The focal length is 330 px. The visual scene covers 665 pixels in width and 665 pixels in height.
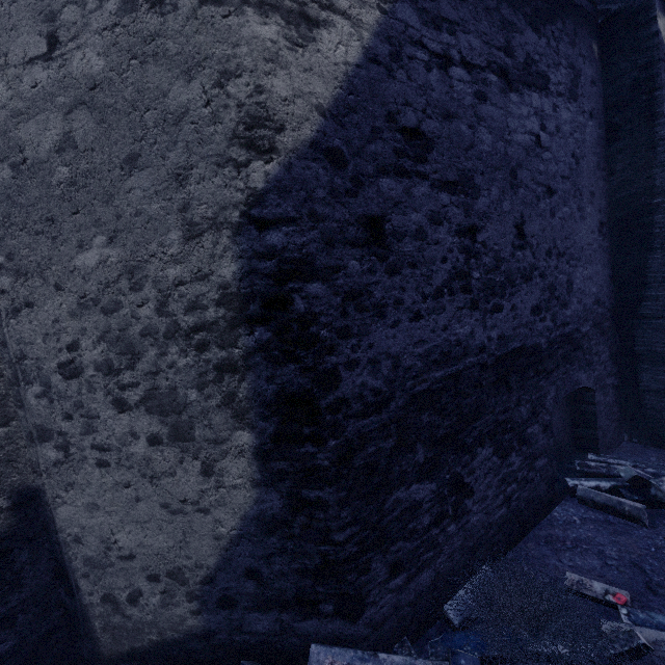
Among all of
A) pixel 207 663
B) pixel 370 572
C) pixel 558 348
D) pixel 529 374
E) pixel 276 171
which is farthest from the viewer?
pixel 558 348

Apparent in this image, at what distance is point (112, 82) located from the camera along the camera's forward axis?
2.67 m

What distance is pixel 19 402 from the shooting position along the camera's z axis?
10.6 feet

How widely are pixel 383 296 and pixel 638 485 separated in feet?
15.2

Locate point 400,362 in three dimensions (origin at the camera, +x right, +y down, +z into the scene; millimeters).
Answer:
(639, 278, 3121)

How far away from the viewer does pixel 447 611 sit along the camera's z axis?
3.28 m

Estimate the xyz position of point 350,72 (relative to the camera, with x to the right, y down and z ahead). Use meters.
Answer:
(0.16, -2.25, 2.87)

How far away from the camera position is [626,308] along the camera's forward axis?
224 inches

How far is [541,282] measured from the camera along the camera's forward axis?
4402 mm

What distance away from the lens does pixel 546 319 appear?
4.47 metres

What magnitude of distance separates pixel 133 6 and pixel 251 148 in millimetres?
1448

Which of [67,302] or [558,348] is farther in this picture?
[558,348]

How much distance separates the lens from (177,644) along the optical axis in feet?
10.6

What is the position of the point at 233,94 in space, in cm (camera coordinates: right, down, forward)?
(-75, -180, 251)

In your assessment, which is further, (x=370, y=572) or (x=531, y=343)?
(x=531, y=343)

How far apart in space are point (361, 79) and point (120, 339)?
3.12 metres

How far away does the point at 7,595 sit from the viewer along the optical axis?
3.12m

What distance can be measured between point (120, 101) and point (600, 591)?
625cm

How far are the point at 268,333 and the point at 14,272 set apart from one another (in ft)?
8.22

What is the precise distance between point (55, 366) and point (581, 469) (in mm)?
7033

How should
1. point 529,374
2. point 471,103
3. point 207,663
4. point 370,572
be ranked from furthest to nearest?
point 529,374 > point 471,103 > point 207,663 > point 370,572

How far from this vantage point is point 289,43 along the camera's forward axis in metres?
2.58

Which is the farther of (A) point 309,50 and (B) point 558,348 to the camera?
(B) point 558,348
